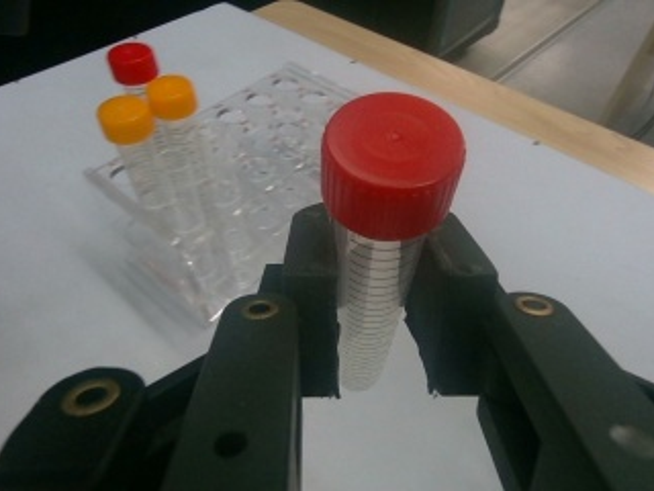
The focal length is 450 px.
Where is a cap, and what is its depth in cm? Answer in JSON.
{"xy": [172, 97], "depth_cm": 19.0}
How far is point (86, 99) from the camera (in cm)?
39.2
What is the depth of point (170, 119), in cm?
19.5
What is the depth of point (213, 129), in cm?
25.8
